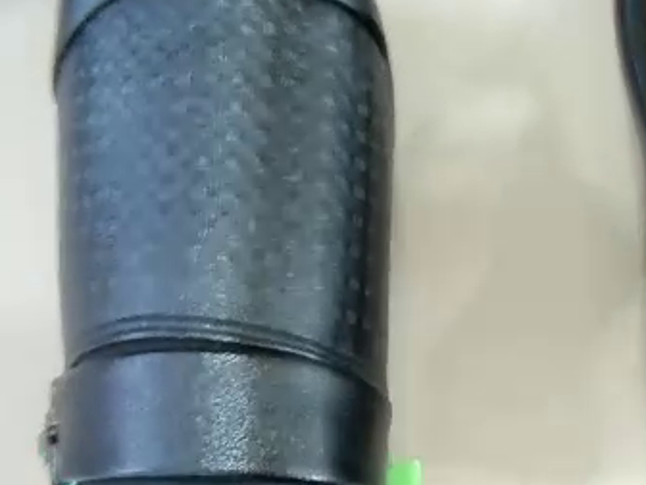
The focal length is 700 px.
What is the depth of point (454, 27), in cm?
19.9
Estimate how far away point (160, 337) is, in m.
0.109
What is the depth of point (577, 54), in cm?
20.3
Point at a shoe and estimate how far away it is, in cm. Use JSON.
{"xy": [220, 426], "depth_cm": 10.6}
